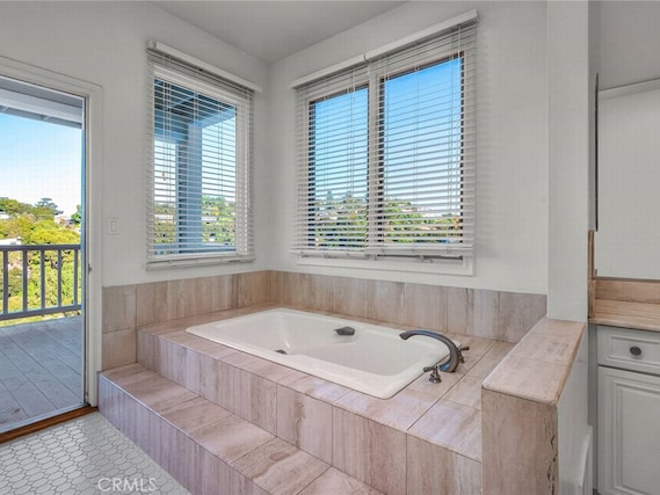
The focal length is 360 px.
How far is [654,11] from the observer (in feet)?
5.87

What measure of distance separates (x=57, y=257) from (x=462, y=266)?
4.53 meters

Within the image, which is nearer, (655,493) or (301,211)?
(655,493)

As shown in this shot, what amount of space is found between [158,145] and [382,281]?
1.86 metres

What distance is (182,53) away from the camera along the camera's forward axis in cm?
251

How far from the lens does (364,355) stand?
7.60ft

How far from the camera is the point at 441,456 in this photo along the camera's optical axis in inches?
42.4

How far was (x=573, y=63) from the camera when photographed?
1.53 m

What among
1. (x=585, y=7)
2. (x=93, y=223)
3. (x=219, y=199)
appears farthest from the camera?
(x=219, y=199)

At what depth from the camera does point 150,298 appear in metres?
2.43

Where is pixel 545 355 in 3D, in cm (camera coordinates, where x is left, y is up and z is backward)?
(-65, -33, -112)

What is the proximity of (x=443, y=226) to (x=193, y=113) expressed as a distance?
6.63 ft

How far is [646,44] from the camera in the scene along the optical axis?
1895mm

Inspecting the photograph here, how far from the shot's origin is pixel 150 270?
7.99ft

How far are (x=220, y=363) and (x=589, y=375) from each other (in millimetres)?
1683

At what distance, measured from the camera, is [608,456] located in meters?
1.58

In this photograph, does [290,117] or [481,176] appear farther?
[290,117]

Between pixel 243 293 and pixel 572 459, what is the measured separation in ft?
8.06

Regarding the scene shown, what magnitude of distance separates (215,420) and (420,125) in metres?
2.09

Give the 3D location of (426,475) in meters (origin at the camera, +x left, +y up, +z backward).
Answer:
(-0.29, -0.70, -1.11)

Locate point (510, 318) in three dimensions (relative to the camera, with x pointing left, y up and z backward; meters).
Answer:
(-1.03, -0.41, -2.10)

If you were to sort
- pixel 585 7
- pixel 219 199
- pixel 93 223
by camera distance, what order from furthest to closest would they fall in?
1. pixel 219 199
2. pixel 93 223
3. pixel 585 7

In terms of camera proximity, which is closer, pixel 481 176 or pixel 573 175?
pixel 573 175
